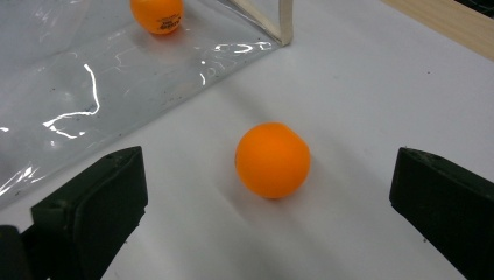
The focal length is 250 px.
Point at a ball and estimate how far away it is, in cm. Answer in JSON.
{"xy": [272, 159], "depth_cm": 12.1}
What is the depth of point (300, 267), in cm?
12.9
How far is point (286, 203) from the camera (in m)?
0.145
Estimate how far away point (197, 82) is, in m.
0.190
